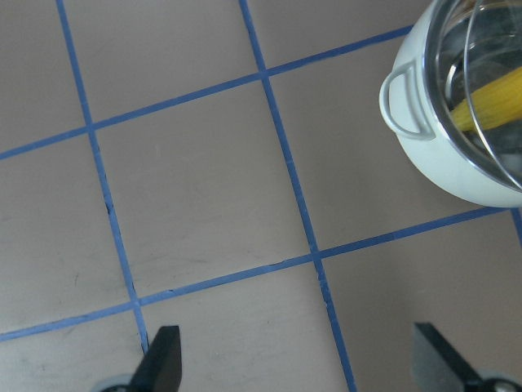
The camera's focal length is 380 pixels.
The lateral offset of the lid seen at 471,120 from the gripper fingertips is 19cm to the right.
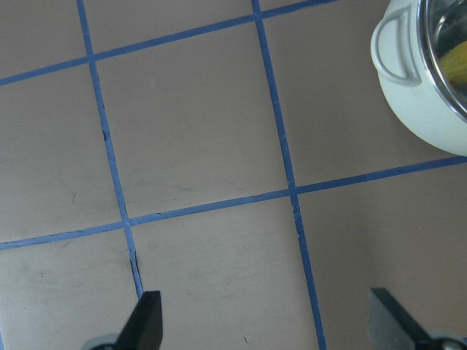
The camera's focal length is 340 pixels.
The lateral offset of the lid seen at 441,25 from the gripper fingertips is 23cm to the right.
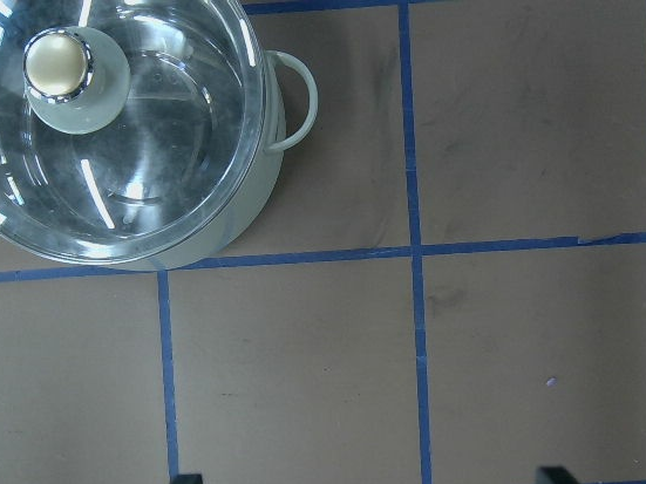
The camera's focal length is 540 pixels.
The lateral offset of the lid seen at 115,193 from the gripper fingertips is 19cm to the left.
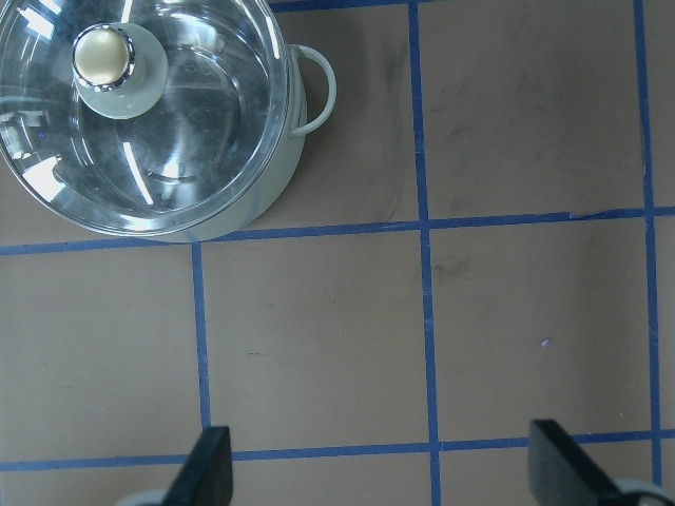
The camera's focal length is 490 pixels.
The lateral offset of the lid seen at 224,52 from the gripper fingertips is 12cm to the left.
